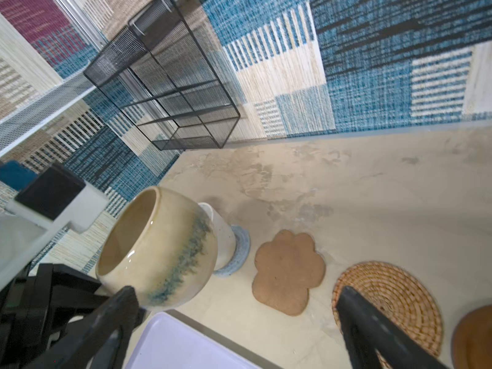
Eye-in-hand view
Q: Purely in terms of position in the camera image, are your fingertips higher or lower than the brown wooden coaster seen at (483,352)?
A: higher
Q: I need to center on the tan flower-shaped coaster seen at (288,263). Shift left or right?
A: right
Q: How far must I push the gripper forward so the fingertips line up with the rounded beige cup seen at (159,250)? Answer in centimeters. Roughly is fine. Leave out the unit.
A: 6
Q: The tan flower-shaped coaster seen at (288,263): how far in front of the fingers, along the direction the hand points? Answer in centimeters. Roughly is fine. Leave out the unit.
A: 18
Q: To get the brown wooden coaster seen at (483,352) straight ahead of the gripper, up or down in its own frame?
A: down
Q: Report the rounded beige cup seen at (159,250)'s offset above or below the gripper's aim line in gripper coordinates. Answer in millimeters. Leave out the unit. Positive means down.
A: 30
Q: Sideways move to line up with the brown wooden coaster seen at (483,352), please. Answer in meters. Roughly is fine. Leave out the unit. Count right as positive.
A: 0.23
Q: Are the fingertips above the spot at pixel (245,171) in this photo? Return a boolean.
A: false
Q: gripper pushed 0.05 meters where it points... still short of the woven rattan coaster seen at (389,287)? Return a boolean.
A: true
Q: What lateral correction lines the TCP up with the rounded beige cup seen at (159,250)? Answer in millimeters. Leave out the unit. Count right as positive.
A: -58
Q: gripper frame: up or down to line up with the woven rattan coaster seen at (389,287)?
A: down
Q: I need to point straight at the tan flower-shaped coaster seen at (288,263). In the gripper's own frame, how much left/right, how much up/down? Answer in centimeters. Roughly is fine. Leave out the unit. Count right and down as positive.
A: (9, 17)
